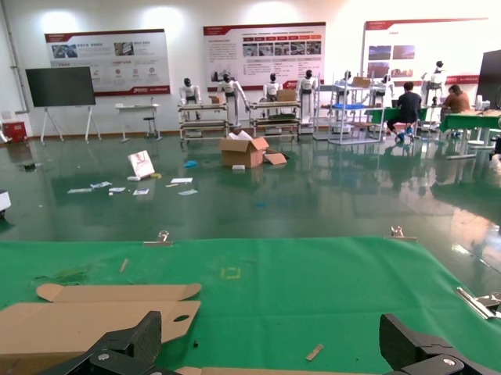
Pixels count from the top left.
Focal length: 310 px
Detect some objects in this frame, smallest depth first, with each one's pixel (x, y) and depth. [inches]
- open cardboard box: [37, 337], 16.6 in
- metal binder clip: [162, 241], 31.3 in
- red and white poster board: [142, 164], 158.5 in
- red and white poster board: [406, 50], 258.3 in
- red and white poster board: [122, 62], 260.8 in
- red and white poster board: [249, 53], 263.5 in
- black display screen: [72, 86], 264.1 in
- red toolbox: [16, 131], 265.3 in
- white metal shelf cart: [189, 130], 269.6 in
- white humanoid robot: [190, 94], 270.7 in
- white humanoid robot: [232, 89], 271.5 in
- white humanoid robot: [270, 90], 272.1 in
- white humanoid robot: [306, 87], 273.5 in
- white desk: [122, 108], 273.6 in
- white metal shelf cart: [259, 117], 281.5 in

